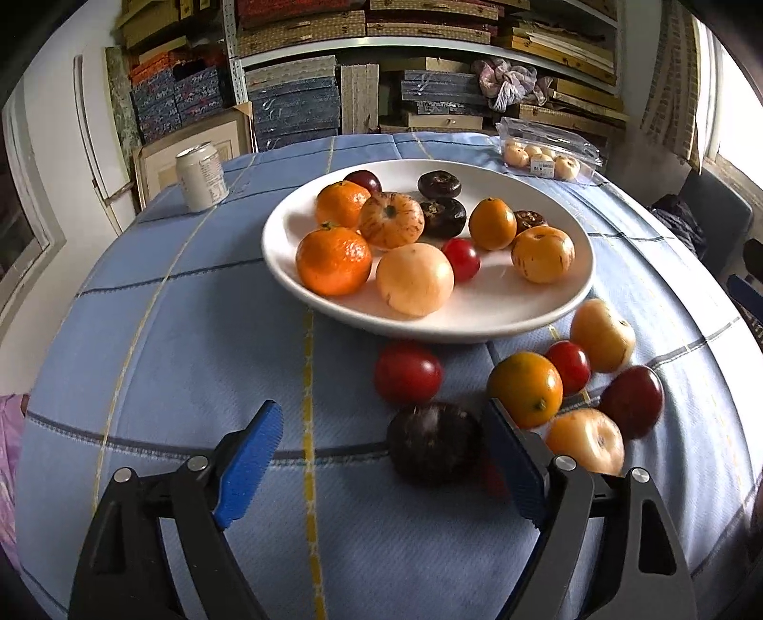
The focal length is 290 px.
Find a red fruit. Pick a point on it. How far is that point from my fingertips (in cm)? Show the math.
Where the fingertips would meet: at (382, 401), depth ≈ 13.1 cm
Red fruit: at (406, 373), depth ≈ 13.0 cm
Forward = object depth - fingertip depth = 13.0 - 13.1 = -0.1 cm
Right of the fingertips ≈ 1.1 cm
Down from the fingertips ≈ -1.3 cm
Distance = √(forward² + right² + down²) = √((-0.1)² + 1.1² + (-1.3)²) = 1.7 cm
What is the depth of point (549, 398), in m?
0.111
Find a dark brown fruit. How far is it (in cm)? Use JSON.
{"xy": [438, 183], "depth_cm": 26.4}
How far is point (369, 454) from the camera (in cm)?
13.1
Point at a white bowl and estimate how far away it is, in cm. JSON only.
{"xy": [499, 304], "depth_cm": 17.7}
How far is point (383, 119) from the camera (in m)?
1.153
